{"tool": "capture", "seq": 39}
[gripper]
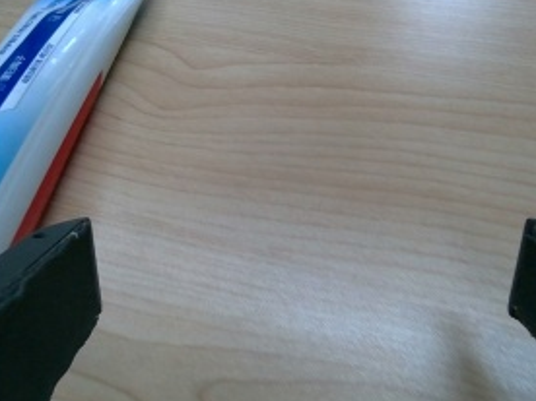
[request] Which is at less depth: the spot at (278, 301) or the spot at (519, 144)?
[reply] The spot at (278, 301).
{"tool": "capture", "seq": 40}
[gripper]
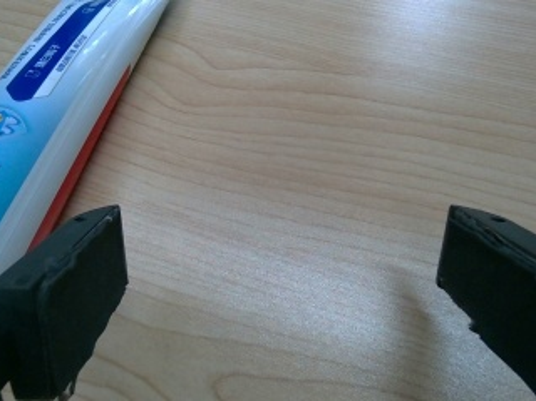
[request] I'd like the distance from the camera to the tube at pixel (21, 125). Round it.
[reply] About 11 cm.
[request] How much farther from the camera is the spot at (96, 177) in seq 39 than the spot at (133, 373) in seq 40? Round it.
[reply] 5 cm.
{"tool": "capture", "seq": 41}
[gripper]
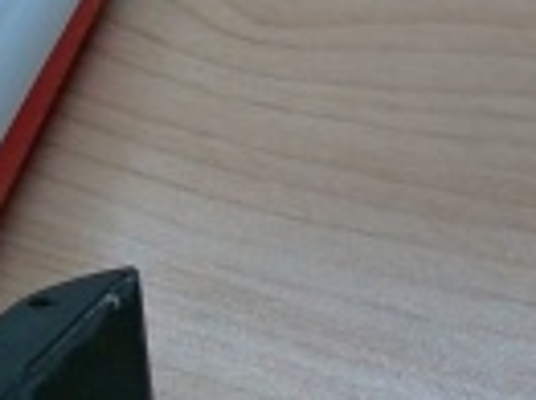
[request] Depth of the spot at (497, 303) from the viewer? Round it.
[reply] About 12 cm.
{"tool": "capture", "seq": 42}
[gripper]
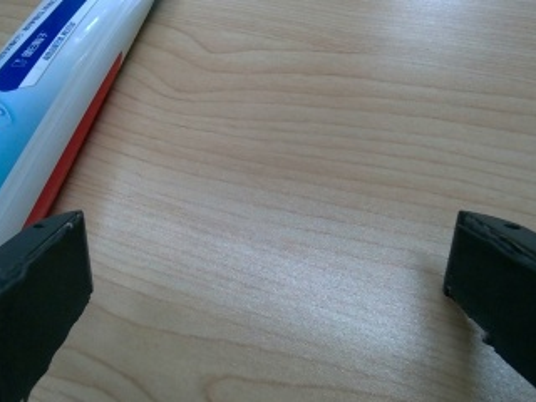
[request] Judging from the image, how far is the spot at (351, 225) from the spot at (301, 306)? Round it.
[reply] About 3 cm.
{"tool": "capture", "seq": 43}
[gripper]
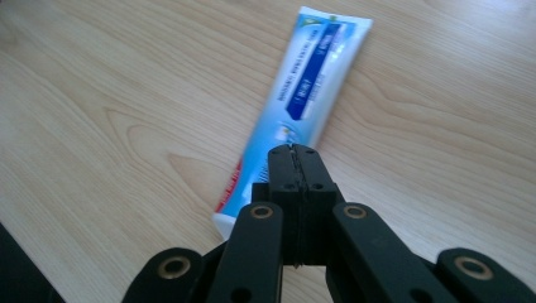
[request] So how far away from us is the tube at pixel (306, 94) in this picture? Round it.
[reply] About 17 cm.
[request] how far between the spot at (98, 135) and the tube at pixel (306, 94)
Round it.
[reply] About 16 cm.
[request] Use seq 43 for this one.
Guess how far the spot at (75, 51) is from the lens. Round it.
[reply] About 25 cm.
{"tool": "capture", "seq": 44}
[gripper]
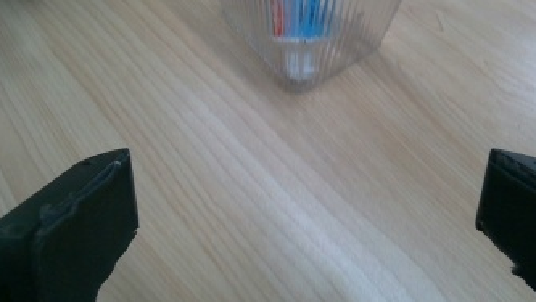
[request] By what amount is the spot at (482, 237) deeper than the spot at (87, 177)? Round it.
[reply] About 12 cm.
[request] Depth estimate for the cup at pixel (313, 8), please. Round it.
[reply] About 18 cm.
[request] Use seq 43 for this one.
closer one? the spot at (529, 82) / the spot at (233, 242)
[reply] The spot at (233, 242).
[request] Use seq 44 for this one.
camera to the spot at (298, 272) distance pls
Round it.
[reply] About 18 cm.
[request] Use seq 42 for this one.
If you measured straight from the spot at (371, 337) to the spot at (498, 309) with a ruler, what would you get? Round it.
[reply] About 3 cm.
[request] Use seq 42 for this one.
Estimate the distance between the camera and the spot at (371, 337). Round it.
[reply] About 10 cm.
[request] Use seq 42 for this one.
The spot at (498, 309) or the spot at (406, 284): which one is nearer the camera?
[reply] The spot at (498, 309).
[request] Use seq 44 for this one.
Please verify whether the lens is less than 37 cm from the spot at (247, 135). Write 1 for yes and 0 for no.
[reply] 1
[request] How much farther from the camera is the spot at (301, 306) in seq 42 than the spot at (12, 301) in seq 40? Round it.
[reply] 5 cm.
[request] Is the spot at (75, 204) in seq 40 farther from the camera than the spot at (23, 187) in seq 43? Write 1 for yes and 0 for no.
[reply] 0
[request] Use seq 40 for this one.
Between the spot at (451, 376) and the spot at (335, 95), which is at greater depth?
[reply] The spot at (335, 95).
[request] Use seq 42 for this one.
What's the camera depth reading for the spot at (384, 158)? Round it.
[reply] About 13 cm.
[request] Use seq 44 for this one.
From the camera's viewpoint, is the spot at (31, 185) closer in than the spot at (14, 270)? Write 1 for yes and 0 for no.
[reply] 0
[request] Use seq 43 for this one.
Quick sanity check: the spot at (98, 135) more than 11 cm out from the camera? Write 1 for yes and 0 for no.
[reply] 1
